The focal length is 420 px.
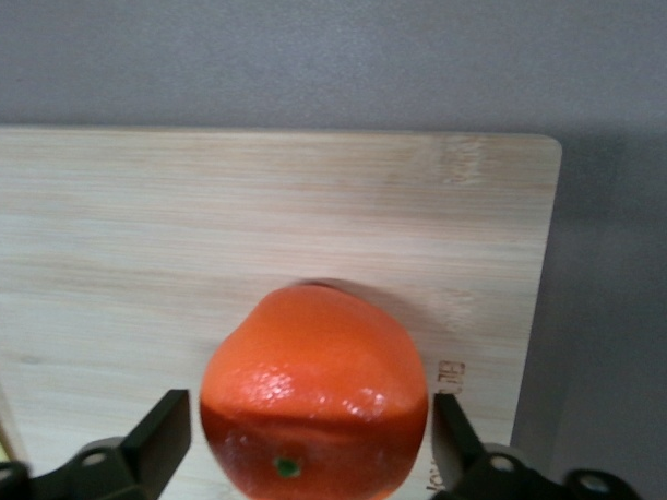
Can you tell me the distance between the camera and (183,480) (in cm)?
21.1

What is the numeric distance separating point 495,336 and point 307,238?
8.0cm

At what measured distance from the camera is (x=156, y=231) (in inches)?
6.70

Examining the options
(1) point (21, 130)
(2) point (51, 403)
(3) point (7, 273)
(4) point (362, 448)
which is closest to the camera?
(4) point (362, 448)

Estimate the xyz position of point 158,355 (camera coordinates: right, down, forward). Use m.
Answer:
(-0.078, 0.047, 0.189)

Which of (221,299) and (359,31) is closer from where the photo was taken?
(359,31)

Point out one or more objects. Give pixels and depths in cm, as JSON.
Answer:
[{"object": "orange", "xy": [313, 402], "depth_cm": 11.6}]

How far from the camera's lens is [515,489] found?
0.096 meters

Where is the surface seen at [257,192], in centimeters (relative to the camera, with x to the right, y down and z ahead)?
(-2.8, -2.1, 15.8)

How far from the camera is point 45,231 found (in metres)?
0.180

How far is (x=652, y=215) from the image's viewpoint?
0.482 ft

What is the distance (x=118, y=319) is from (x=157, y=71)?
106mm

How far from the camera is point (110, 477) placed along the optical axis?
10.1cm

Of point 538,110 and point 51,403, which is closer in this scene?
point 538,110

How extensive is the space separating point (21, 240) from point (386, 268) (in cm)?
15.8

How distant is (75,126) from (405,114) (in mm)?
134

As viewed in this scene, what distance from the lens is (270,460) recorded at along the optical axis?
0.391 feet

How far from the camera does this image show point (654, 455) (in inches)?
6.85
